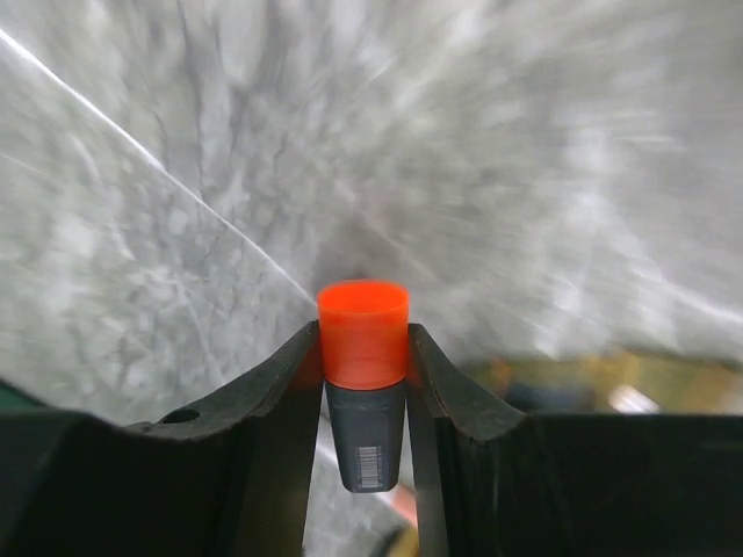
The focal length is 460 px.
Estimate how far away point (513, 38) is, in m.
0.126
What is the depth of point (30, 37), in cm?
12.8
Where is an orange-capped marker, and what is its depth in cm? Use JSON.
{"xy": [362, 312], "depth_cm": 12.3}
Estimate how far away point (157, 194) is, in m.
0.154
